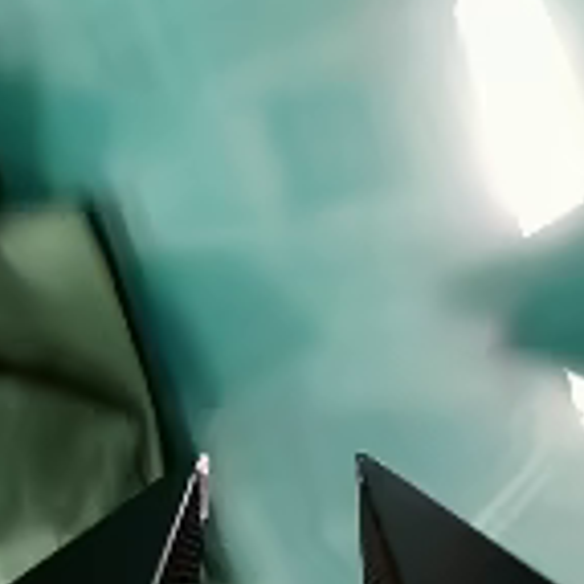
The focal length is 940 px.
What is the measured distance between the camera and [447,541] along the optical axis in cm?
15.0

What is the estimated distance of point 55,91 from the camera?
10.22 inches

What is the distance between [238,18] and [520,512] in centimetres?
13.2

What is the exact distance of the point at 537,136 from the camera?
18.7cm

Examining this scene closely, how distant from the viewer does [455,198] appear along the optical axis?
20.1 cm

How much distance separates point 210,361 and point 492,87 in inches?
4.48

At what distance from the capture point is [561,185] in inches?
7.38

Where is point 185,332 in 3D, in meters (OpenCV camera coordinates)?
(-0.030, 0.012, 0.264)

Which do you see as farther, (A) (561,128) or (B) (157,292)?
(B) (157,292)

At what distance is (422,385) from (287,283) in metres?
0.042

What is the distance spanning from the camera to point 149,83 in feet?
0.782

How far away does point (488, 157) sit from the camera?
0.194 m

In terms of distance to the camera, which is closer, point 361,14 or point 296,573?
point 361,14

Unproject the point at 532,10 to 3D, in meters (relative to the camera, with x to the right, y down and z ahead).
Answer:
(0.044, -0.052, 0.179)

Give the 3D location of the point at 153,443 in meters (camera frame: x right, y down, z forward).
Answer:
(-0.043, 0.047, 0.287)

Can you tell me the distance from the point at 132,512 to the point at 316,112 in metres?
0.100

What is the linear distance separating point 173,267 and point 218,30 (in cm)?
6.8

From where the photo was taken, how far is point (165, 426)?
0.285 meters

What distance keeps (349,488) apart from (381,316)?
5.4cm

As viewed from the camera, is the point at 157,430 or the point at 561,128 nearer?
the point at 561,128

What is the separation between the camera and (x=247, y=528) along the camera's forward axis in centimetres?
27.9
